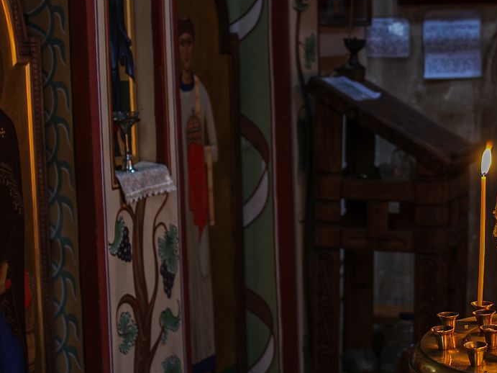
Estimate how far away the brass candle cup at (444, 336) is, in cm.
232.8
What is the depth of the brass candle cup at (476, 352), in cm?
218.9
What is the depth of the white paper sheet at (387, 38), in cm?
610.5
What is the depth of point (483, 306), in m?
2.488
